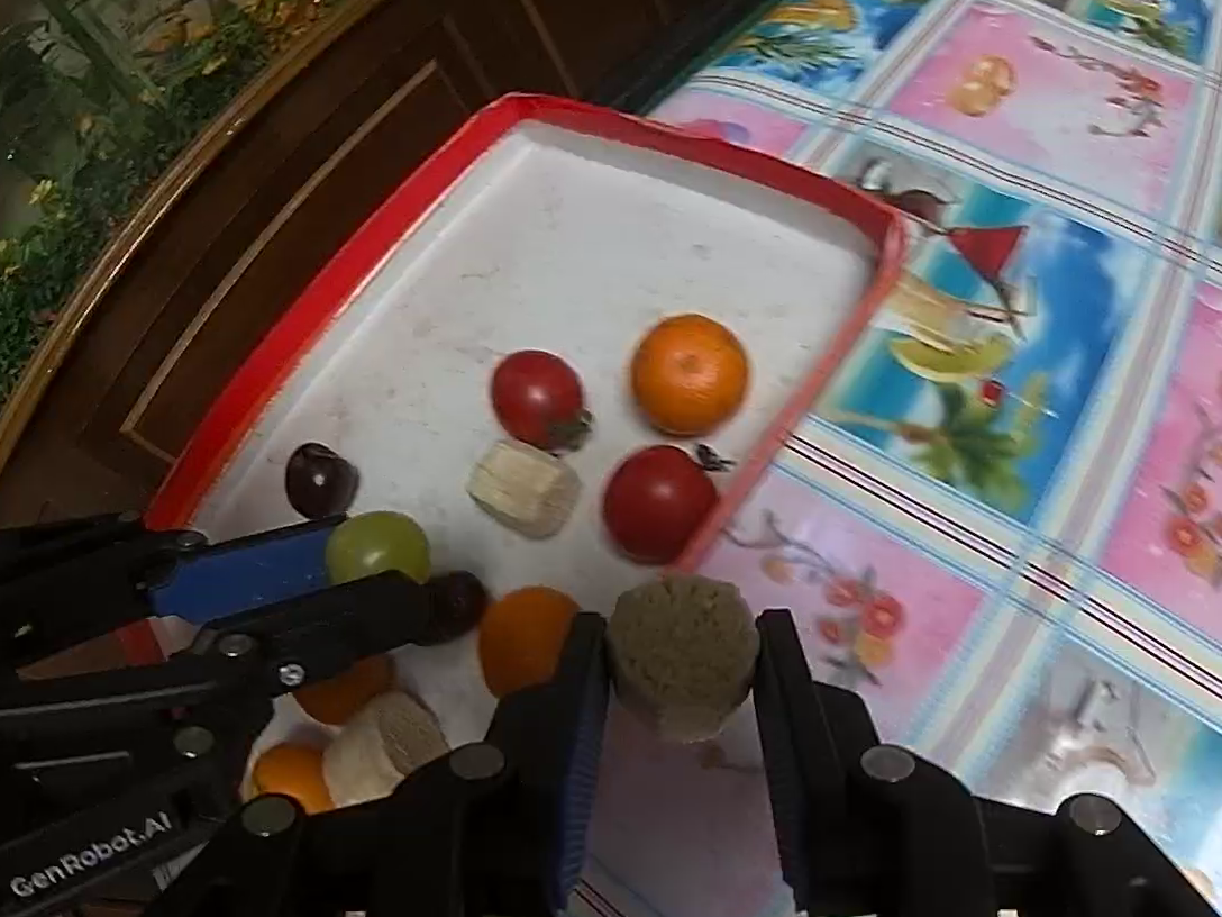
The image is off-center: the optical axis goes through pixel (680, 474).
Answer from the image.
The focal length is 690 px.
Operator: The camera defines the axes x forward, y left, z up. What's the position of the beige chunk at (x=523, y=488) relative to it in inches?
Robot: (7.9, 1.7, -0.3)
